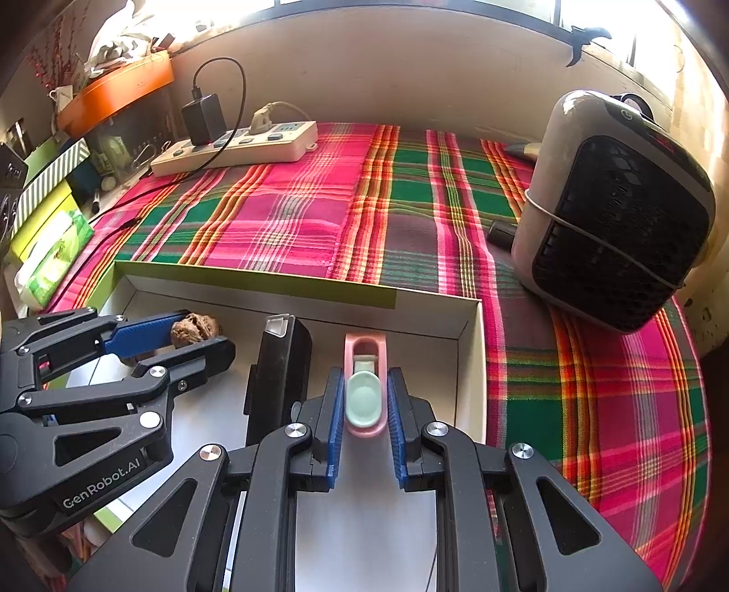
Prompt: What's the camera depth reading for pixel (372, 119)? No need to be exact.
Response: Approx. 36 centimetres

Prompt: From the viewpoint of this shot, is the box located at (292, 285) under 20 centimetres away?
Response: Yes

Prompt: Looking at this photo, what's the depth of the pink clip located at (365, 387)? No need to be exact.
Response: Approx. 11 centimetres

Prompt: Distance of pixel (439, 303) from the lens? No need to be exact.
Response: Approx. 12 centimetres

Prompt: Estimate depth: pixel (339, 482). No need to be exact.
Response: Approx. 10 centimetres

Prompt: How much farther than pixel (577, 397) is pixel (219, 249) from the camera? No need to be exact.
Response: Approx. 7 centimetres

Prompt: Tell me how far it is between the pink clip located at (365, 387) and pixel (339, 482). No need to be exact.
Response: Approx. 5 centimetres

